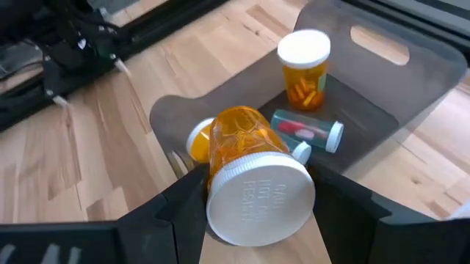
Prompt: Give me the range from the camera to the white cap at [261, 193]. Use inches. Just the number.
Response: 3

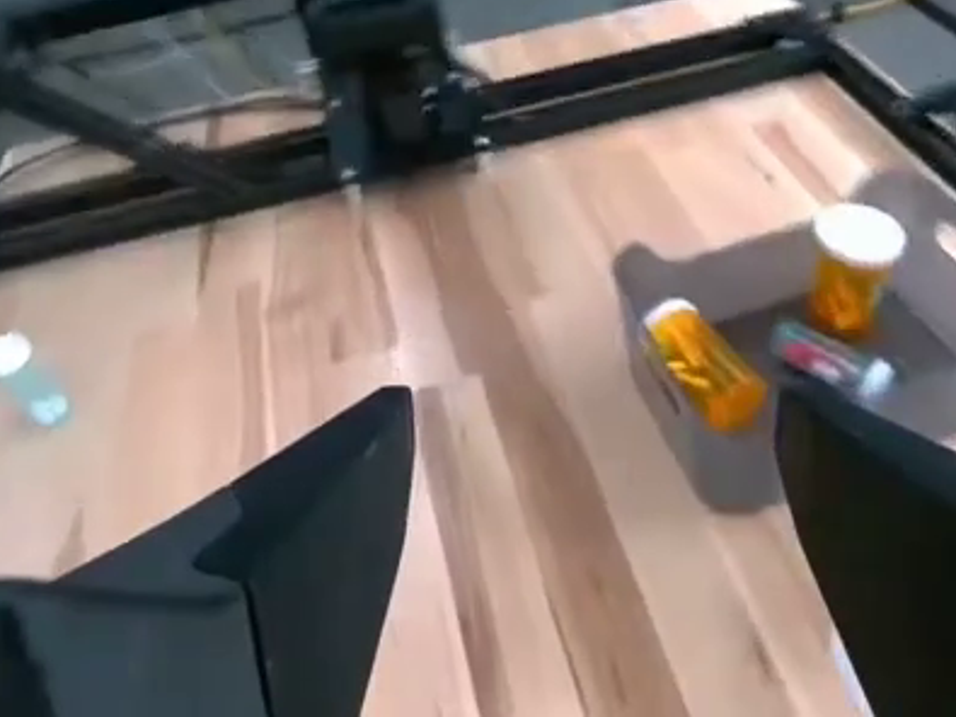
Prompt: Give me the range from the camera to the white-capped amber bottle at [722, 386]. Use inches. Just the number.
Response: 16

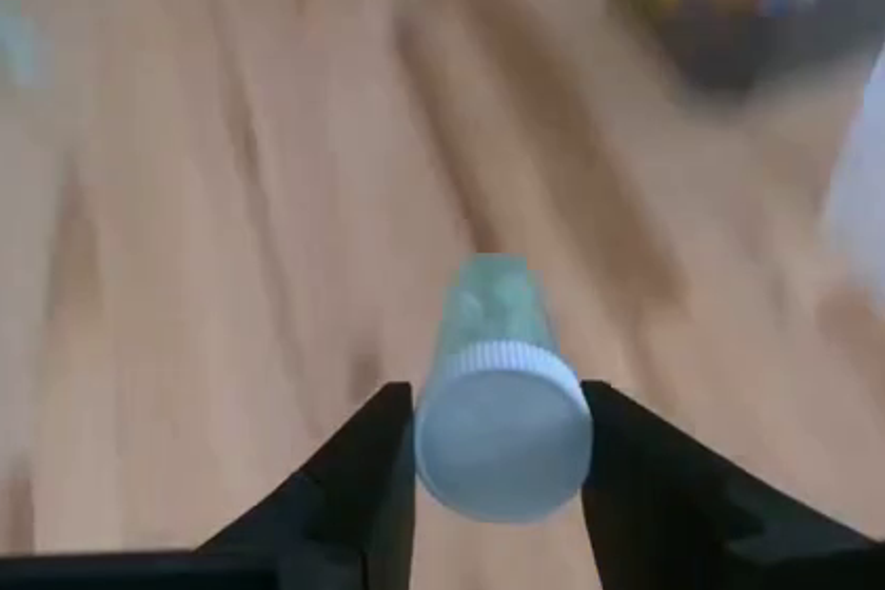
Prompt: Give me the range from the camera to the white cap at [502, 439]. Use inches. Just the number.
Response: 4

